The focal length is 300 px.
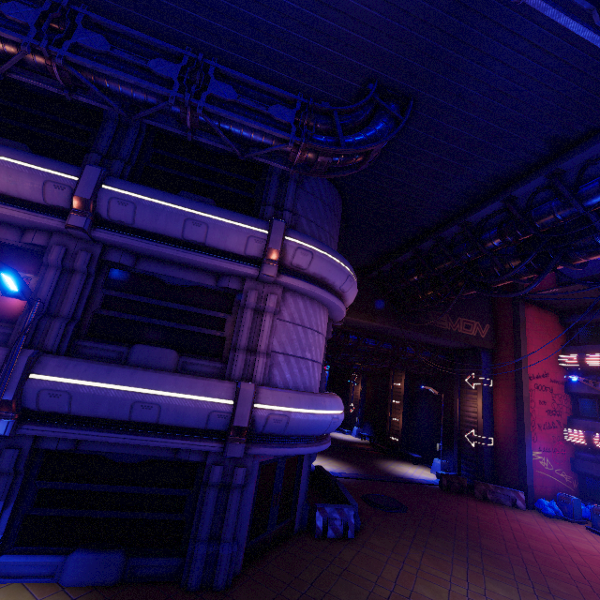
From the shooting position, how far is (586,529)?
15328mm

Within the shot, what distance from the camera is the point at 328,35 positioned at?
273 inches

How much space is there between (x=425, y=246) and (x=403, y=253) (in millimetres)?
1452

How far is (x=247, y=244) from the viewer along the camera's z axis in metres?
8.45

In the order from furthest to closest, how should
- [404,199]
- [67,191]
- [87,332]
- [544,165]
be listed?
1. [404,199]
2. [544,165]
3. [87,332]
4. [67,191]

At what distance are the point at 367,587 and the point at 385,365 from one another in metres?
17.7

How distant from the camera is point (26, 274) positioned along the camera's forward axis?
7.72 meters

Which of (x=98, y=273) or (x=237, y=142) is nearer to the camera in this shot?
(x=98, y=273)

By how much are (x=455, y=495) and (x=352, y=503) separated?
10196 millimetres

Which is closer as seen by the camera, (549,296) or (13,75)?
(13,75)

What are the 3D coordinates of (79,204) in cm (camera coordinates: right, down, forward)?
(-538, -232, 732)

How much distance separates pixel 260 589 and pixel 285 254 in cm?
851

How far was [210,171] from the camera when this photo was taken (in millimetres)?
9875

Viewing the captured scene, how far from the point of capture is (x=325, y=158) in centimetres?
714

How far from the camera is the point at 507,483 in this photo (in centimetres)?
1867

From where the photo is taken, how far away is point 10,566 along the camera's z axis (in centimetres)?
639

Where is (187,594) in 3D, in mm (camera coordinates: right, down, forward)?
(-2527, 6649, 6766)

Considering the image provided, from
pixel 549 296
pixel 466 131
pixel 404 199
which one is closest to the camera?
pixel 466 131

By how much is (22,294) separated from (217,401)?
14.8 ft

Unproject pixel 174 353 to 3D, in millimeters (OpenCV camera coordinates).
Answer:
(-3367, 1450, 8070)

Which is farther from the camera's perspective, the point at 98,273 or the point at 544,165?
the point at 544,165

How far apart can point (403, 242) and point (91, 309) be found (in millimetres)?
13688

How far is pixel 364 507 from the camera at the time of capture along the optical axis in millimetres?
13555
